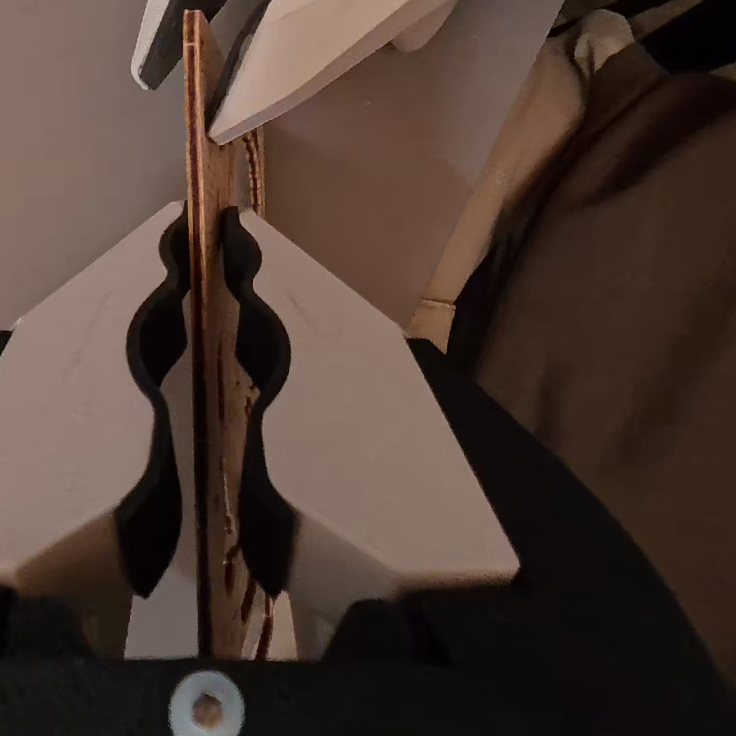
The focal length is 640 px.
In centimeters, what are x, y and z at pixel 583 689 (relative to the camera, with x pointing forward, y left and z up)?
(6.6, -1.7, -2.6)

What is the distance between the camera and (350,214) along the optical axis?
22.4 cm

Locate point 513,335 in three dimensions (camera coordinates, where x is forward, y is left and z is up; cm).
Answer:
(31.1, -5.9, 1.9)

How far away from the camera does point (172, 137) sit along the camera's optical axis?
0.182 m

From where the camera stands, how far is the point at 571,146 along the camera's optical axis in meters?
0.363

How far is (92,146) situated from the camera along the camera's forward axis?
16.8cm

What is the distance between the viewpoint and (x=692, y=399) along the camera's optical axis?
0.290 meters

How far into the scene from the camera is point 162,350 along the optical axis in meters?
0.101

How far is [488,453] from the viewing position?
8.5 cm

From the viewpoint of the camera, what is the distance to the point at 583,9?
1.426 meters

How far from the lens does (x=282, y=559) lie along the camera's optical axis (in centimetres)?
7.6
